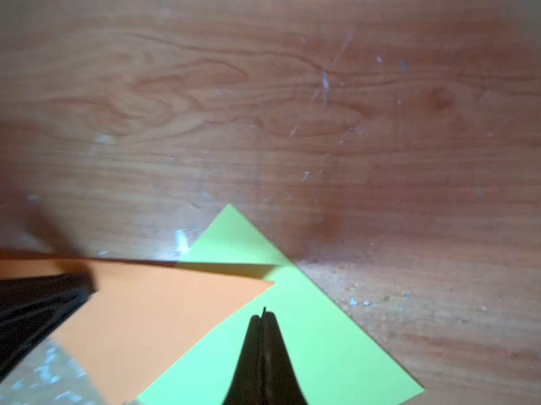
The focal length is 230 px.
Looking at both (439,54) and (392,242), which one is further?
(392,242)

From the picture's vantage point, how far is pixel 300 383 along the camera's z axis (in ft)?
0.455

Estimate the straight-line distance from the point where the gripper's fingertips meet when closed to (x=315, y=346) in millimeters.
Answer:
52

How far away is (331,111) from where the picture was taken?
0.099 metres

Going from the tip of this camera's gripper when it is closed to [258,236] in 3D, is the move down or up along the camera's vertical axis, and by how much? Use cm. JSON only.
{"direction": "up", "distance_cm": 3.3}

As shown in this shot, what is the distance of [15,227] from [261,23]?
0.564 ft

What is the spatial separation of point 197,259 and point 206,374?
7.5 cm

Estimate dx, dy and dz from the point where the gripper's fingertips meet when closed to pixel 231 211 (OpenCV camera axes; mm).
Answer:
(-17, -45, 18)

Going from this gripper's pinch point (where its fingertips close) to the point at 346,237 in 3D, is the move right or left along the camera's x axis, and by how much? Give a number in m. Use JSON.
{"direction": "right", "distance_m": 0.039}

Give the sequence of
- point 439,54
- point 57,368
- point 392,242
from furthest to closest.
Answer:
1. point 57,368
2. point 392,242
3. point 439,54

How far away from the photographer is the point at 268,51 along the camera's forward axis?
0.095 metres

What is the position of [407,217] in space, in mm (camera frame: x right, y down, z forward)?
(63, 7, 108)

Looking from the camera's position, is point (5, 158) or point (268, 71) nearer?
point (268, 71)

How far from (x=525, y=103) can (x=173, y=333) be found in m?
0.200

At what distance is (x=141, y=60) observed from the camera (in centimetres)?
9.9

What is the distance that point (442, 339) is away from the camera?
0.402ft

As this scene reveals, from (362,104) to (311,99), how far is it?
0.021 metres

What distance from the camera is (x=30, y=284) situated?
10.8 centimetres

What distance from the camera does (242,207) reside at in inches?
4.46

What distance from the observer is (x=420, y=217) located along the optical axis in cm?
10.7

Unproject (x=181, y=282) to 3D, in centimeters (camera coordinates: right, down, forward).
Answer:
(-5.1, 4.2, 12.8)

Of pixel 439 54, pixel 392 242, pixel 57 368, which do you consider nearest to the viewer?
pixel 439 54

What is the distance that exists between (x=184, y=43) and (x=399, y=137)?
0.330 feet

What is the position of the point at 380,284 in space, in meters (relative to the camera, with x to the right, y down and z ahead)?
(0.055, 0.038, 0.118)

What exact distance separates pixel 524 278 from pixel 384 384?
0.283 feet

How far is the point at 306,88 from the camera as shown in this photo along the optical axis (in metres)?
0.097

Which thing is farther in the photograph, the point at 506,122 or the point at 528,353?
the point at 528,353
